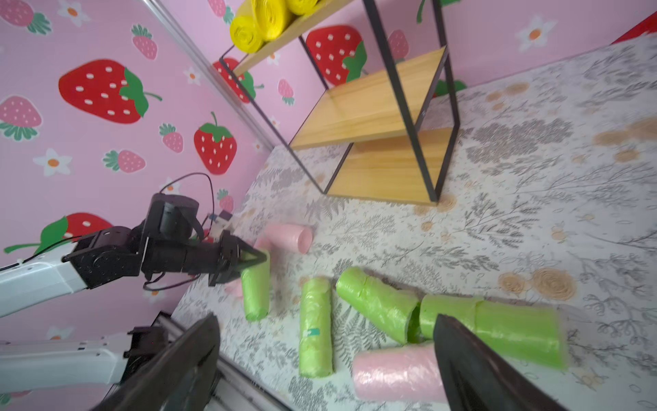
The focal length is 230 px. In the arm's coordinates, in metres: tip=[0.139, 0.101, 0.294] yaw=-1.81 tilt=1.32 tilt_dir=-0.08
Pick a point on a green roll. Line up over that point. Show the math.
Green roll: at (255, 289)
Going straight down, the gripper lands: below the picture
Error right in the picture ≈ -0.284 m
Error up in the picture ≈ 0.177 m
Picture right, in the arm's axes = (cos(yaw), sin(yaw)) = (cos(-1.81), sin(-1.81)) = (-0.237, -0.972)
Picture up, in the arm's axes = (-sin(yaw), cos(yaw)) = (0.972, -0.237)
Move = error right · picture right + error up · picture up = -0.284 · (-0.237, -0.972) + 0.177 · (0.972, -0.237) = (0.239, 0.234) m
Goal = tip + move = (0.139, 0.101) + (0.239, 0.234) = (0.378, 0.335) m
Length of the move = √(0.239² + 0.234²) = 0.334 m
Lined up already (within 0.02 m)? 0.334 ≥ 0.02, so no
